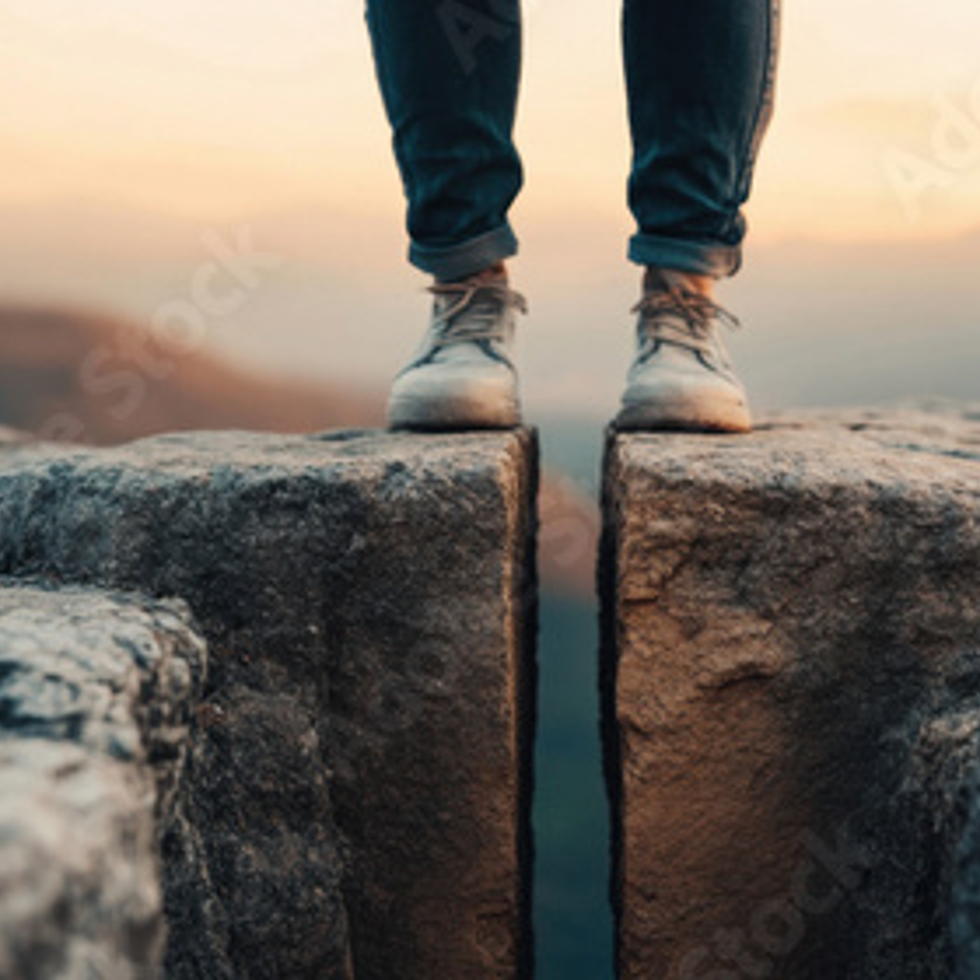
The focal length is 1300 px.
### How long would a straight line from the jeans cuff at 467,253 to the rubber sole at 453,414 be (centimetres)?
14.6

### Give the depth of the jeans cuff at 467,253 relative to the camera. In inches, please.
42.6

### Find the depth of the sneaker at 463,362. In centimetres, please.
106.0

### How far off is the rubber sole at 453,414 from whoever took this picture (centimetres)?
103.2

